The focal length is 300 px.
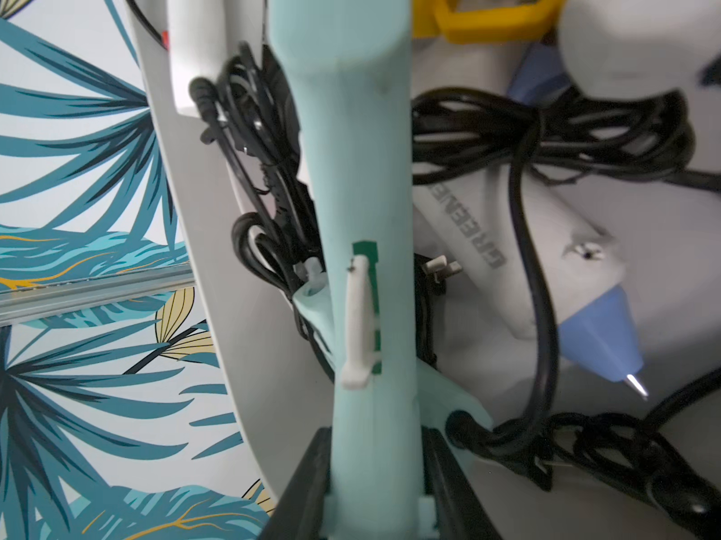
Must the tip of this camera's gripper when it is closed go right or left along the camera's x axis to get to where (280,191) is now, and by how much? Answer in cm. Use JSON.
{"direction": "left", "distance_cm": 4.5}

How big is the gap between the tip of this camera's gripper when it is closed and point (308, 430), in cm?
13.9

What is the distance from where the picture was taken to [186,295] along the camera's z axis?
1.974 feet

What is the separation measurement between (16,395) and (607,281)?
64.5cm

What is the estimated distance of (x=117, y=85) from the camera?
334 mm

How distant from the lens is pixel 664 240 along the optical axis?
0.097 meters

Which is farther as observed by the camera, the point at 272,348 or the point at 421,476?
the point at 272,348

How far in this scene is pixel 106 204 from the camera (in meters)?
0.432

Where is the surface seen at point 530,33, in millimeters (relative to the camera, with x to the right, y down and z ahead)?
(47, -61, 80)

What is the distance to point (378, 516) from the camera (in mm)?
70

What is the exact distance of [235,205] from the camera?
0.247 meters

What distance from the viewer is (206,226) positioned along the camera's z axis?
234mm

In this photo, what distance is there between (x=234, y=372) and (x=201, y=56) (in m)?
0.176

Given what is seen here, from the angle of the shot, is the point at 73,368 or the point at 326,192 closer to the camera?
the point at 326,192

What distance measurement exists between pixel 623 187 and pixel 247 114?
0.156 metres

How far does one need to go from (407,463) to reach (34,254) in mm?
586

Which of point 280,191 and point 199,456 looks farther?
point 199,456

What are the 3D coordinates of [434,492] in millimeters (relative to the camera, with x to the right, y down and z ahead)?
(18, 50, 73)

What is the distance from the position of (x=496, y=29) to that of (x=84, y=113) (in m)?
0.430

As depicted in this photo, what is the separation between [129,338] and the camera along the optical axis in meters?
0.521

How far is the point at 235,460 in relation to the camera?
48.7 cm

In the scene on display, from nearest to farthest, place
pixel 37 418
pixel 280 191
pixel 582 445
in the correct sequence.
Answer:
pixel 582 445 < pixel 280 191 < pixel 37 418

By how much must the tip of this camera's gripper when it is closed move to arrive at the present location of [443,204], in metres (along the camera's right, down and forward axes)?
(0.026, -0.073, 0.015)

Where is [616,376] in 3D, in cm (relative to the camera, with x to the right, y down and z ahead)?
(8.2, 3.2, 9.2)

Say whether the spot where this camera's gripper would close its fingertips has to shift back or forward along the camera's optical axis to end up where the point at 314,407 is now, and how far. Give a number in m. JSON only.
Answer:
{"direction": "forward", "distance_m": 0.133}

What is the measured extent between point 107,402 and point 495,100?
0.598 m

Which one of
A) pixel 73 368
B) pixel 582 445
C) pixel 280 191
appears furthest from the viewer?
pixel 73 368
